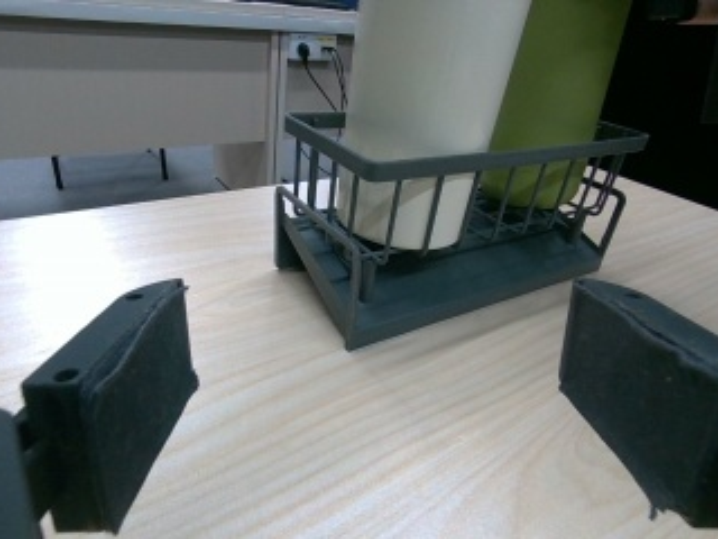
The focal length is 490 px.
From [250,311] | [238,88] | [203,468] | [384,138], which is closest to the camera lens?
[203,468]

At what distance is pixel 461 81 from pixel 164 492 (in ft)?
0.699

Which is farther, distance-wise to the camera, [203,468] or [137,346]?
[203,468]

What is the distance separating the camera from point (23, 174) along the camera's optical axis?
194.1 cm

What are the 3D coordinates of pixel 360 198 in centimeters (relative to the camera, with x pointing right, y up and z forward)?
(0.0, 3.8, 26.0)

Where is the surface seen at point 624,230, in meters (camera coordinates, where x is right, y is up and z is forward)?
(0.251, 0.037, 0.470)

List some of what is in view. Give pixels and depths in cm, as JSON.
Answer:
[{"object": "basket", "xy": [447, 284], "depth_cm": 30.3}]

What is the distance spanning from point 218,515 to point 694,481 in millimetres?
154

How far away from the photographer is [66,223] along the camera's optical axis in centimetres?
35.3

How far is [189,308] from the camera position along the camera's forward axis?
0.922 feet

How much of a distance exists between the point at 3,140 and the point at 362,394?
1.406 metres

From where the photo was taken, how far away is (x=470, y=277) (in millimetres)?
314

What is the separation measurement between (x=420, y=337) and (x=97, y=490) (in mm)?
228

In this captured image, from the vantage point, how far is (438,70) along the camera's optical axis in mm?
222

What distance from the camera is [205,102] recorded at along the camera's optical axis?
4.816 ft

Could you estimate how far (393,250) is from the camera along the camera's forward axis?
270 mm

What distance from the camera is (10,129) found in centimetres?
121.4

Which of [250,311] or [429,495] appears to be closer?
[429,495]
